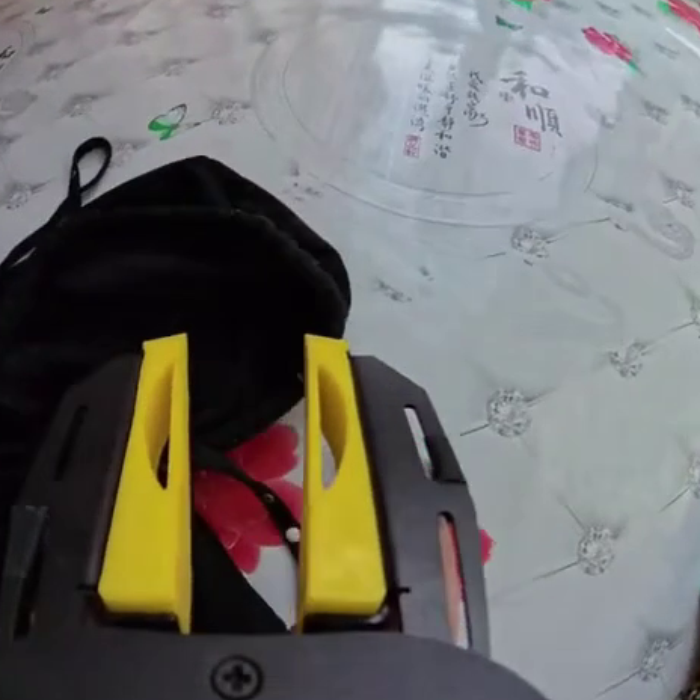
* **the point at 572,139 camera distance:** 423mm.
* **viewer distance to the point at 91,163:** 369mm.
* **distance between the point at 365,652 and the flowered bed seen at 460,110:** 488mm.
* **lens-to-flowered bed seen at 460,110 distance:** 419mm.
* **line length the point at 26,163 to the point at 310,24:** 401mm.
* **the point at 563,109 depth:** 439mm.
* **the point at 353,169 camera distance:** 382mm.
